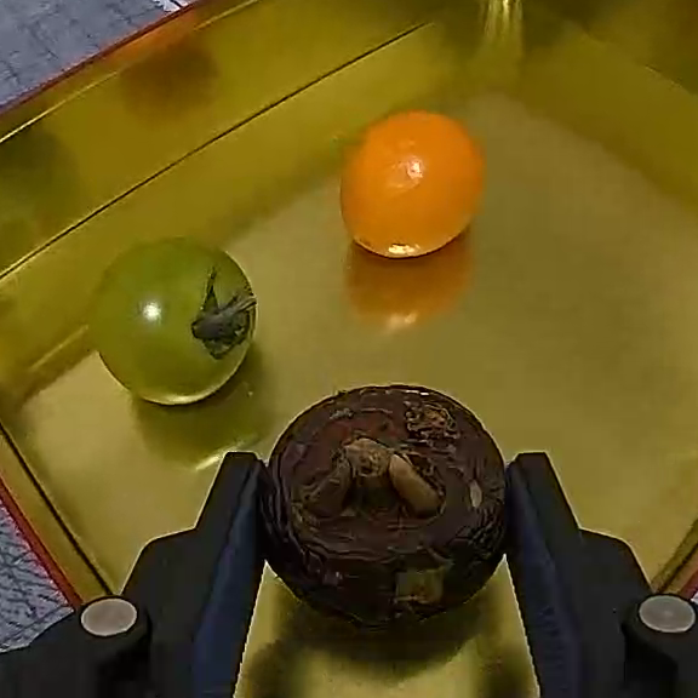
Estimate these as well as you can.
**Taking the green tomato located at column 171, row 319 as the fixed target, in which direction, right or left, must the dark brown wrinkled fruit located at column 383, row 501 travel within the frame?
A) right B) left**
B

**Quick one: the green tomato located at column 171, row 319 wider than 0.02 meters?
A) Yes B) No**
A

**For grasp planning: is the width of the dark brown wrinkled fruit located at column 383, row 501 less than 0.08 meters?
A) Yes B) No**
A

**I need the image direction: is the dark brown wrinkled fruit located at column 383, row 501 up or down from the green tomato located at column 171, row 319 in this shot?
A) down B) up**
A

